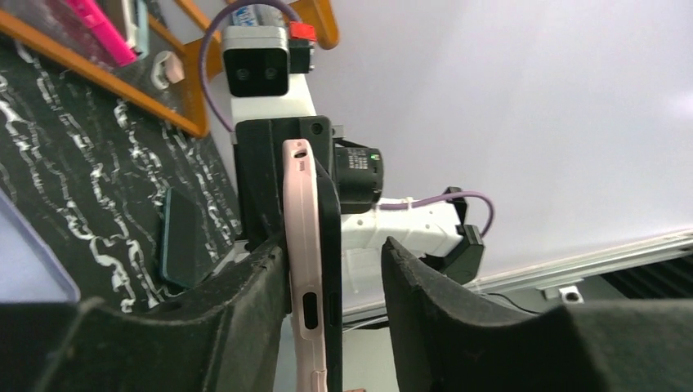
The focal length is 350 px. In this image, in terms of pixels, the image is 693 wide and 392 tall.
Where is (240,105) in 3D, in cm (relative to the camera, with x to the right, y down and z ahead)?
(-6.9, -6.5, 24.5)

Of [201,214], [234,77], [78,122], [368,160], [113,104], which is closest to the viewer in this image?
[234,77]

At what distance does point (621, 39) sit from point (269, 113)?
2.385 ft

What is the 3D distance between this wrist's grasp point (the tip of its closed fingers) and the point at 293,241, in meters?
0.023

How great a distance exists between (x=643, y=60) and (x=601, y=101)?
0.306 feet

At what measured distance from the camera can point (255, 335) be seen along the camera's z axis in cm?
9.2

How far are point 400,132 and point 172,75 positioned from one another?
0.432 m

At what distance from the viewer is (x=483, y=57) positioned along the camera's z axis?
2.196 feet

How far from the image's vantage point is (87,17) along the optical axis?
0.428 m

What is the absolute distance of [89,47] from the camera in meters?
0.443

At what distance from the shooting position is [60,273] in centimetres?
32.8

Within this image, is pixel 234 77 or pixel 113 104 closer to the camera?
pixel 234 77

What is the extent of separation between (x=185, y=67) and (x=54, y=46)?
282 mm

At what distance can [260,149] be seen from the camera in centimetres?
22.5

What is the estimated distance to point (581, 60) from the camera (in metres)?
0.657

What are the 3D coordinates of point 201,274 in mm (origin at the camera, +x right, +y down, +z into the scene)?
(-220, 119, 558)

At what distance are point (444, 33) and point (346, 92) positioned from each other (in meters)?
0.213

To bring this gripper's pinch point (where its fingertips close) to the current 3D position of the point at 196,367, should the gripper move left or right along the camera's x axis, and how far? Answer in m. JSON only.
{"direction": "left", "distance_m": 0.021}

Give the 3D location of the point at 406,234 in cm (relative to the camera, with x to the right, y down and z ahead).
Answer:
(7.7, 4.1, 41.2)

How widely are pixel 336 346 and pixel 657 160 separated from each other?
86.3 cm

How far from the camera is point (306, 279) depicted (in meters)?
0.136

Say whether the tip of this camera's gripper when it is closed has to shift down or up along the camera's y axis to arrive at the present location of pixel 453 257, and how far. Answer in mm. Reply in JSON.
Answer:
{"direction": "down", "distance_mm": 54}

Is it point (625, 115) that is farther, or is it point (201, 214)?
point (625, 115)

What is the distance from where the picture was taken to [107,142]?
441 mm

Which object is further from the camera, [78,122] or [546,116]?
[546,116]

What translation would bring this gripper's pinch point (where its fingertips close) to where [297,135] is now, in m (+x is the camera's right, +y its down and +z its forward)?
(-0.026, -0.060, 0.087)

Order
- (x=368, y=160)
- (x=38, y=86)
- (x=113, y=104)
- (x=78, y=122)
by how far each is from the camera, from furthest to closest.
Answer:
(x=113, y=104) > (x=78, y=122) > (x=38, y=86) > (x=368, y=160)
